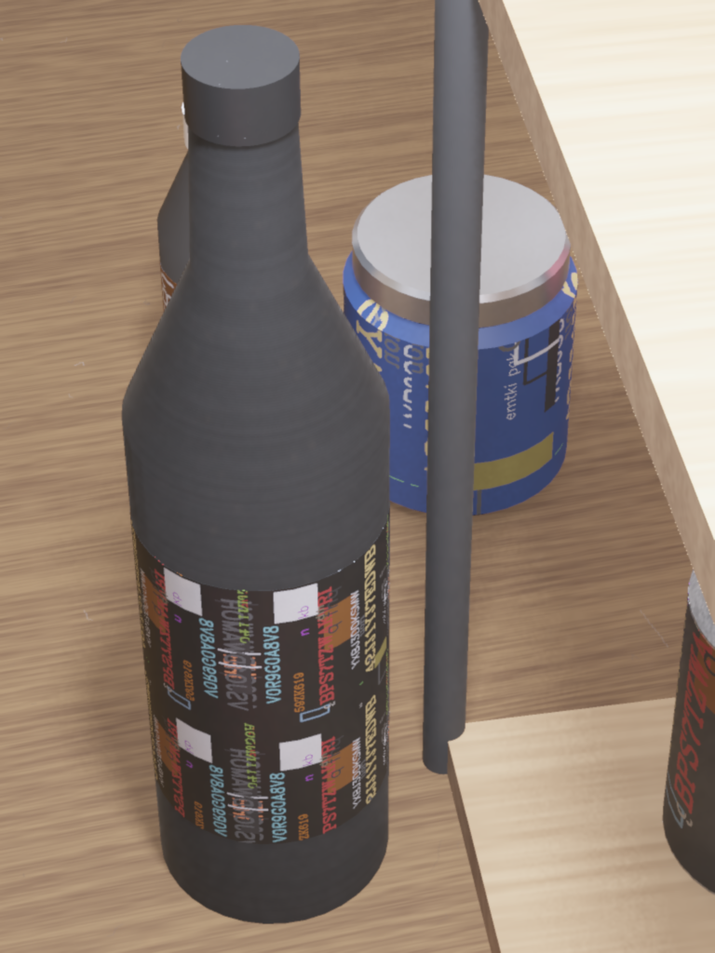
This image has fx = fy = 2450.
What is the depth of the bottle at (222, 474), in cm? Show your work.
Actual size ≈ 7.4 cm
Opposite edges: (127, 474), (389, 474)
Size in pixels = 389 − 127 = 262 px
Depth = focal length × actual size ÷ size in pixels = 2450 × 7.4 ÷ 262 = 69.2 cm
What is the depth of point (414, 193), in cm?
90.8
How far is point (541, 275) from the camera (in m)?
0.870
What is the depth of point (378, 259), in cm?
87.7
